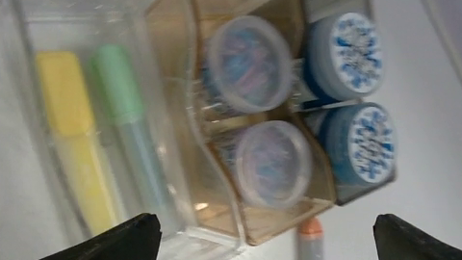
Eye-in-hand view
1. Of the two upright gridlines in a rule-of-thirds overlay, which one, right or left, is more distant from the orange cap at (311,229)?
Left.
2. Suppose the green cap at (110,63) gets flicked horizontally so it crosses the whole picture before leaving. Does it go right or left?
Right.
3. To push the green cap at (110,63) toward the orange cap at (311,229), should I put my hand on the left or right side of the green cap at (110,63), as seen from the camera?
Left.
